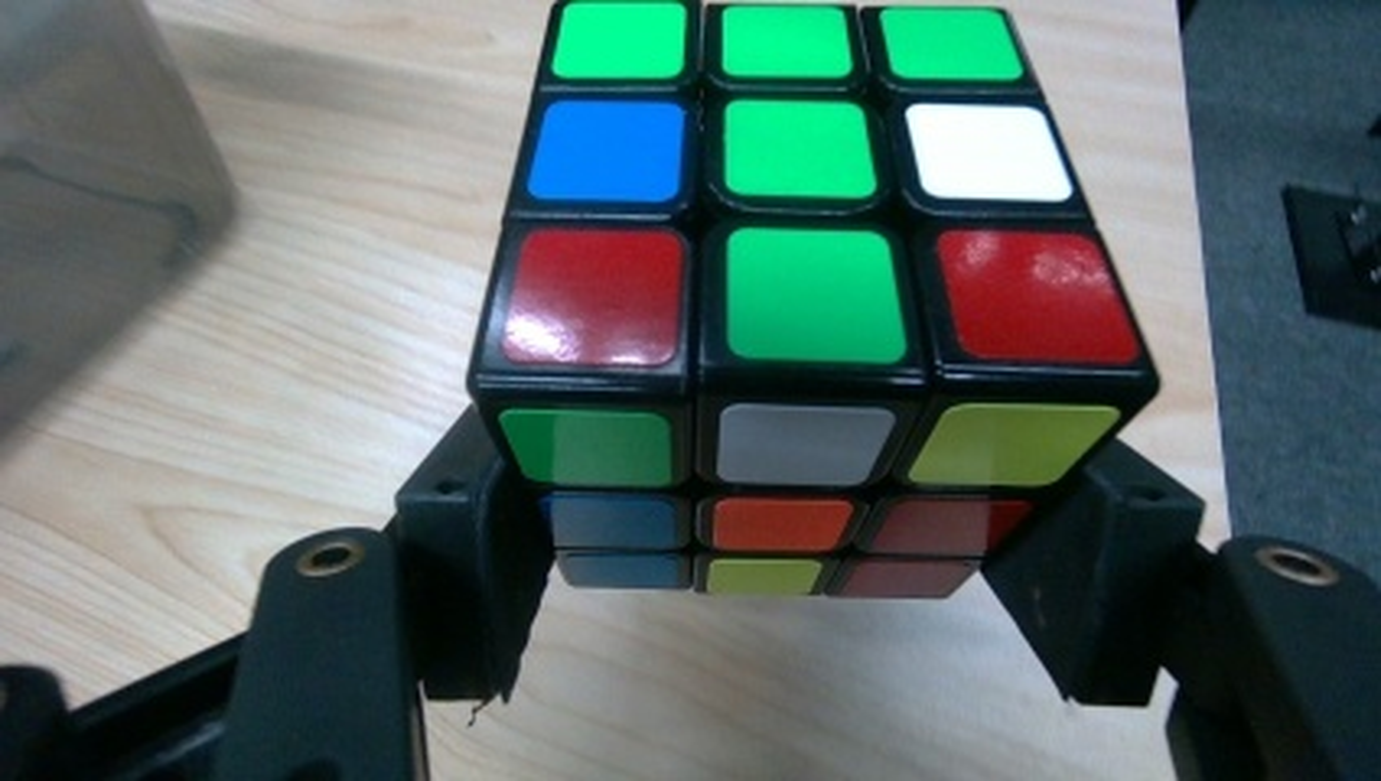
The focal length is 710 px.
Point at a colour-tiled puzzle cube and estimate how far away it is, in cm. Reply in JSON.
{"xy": [812, 362], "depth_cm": 5.9}
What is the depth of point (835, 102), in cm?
7.6
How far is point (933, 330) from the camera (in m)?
0.060
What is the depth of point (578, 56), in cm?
7.9
